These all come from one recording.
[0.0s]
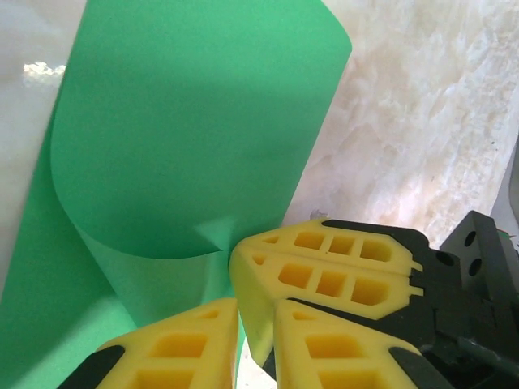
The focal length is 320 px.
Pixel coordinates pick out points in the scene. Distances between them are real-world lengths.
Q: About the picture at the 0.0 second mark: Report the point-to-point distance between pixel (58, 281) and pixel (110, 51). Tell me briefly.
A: approx 0.062m
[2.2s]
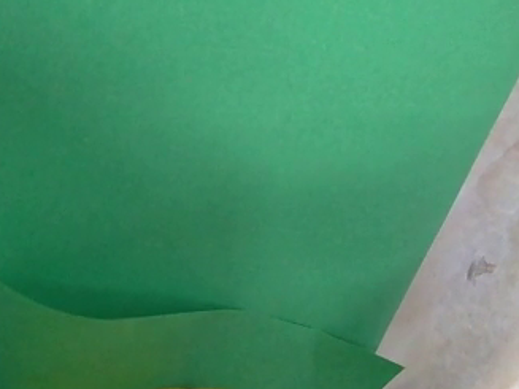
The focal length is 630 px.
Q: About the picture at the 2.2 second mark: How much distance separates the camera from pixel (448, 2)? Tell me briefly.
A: It's 0.105m away.
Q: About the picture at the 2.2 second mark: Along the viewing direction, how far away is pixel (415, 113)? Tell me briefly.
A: Its depth is about 0.110m.
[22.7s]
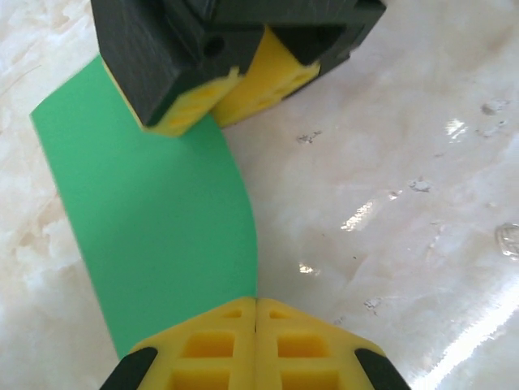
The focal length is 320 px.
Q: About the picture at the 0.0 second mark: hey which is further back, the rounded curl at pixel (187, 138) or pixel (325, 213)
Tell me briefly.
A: My answer is pixel (325, 213).
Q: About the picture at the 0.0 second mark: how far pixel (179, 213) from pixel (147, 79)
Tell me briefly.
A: ~0.042m
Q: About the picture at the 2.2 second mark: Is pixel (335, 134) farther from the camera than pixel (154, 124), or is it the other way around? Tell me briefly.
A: Pixel (335, 134) is the more distant one.
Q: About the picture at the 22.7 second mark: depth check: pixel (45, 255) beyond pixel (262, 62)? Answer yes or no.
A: Yes.
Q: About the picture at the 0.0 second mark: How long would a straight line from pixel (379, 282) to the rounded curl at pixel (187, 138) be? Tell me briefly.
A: Best guess: 0.071m.
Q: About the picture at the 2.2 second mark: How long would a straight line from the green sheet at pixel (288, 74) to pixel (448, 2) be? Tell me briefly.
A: Close to 0.037m.
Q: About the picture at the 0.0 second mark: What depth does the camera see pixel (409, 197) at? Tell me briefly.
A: Its depth is about 0.235m.
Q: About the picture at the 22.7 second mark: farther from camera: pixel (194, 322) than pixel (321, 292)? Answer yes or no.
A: No.
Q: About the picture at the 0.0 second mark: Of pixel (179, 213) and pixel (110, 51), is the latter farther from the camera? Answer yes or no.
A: No.
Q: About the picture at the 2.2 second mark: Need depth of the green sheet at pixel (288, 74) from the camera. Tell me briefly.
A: Roughly 0.085m from the viewpoint.
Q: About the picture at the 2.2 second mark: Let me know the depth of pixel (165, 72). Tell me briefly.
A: Estimated at 0.071m.
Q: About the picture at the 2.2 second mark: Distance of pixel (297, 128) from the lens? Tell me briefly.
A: 0.090m.
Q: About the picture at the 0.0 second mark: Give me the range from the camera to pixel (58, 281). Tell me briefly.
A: It's roughly 0.086m from the lens.
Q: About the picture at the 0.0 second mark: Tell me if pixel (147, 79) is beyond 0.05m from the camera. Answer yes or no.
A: Yes.
